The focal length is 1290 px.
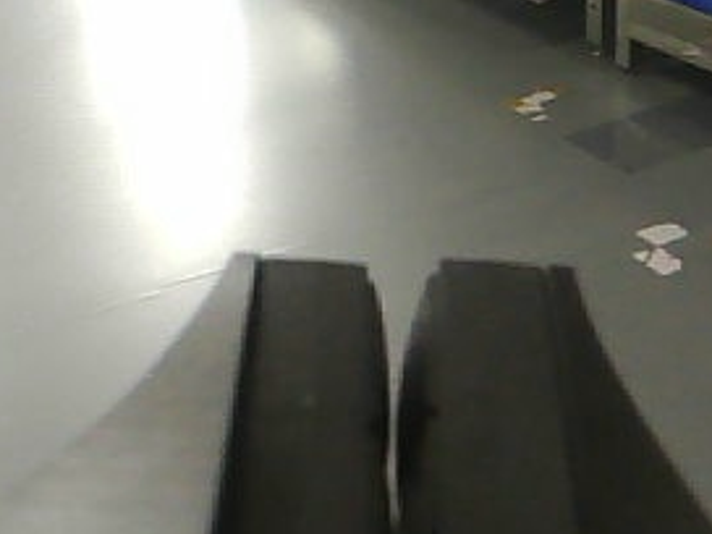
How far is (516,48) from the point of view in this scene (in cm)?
253.9

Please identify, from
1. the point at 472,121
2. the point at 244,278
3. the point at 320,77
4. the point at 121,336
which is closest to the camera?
the point at 244,278

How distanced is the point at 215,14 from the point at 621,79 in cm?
92.9

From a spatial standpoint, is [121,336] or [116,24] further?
[116,24]

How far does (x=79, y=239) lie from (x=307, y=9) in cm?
100.8

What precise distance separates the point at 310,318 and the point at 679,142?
6.937 feet

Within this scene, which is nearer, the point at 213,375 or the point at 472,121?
the point at 213,375

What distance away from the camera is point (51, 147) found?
2.25 metres

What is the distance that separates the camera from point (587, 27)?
8.176 feet

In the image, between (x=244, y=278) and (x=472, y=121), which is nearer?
(x=244, y=278)

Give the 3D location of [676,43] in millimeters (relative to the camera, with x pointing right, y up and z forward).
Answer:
(563, 389, 2239)

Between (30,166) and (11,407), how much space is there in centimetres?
66.6

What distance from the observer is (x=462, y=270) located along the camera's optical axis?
0.372 feet

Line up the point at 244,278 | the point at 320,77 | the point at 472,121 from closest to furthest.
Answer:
the point at 244,278 → the point at 472,121 → the point at 320,77

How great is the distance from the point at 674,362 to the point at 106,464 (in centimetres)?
160.2

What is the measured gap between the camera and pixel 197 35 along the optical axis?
268.9 cm

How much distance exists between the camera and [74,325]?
1778 mm

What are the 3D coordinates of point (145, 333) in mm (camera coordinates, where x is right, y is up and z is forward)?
(-280, -87, 1758)

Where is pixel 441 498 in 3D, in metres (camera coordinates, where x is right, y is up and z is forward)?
(0.006, -0.015, 0.089)

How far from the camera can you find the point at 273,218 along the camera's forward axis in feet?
6.56

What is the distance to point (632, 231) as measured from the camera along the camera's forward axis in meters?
1.91

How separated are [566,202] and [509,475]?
1.93 metres

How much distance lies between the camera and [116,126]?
2.32m
